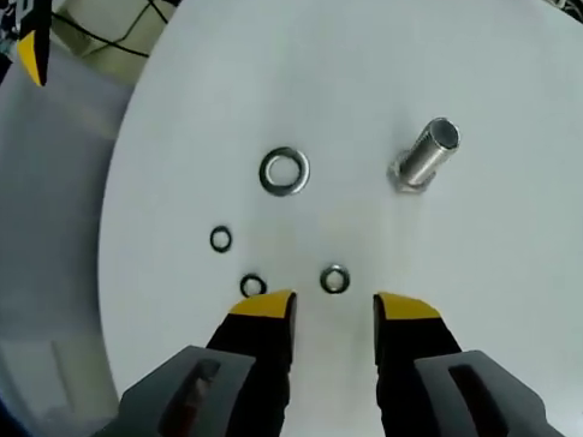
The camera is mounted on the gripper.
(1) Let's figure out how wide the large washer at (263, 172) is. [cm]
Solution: 4 centimeters.
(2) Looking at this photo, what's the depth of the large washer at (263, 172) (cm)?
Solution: 18 centimeters.
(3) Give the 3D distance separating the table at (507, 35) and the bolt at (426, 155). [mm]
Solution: 271 millimeters.
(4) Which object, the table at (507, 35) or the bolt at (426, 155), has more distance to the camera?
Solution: The table.
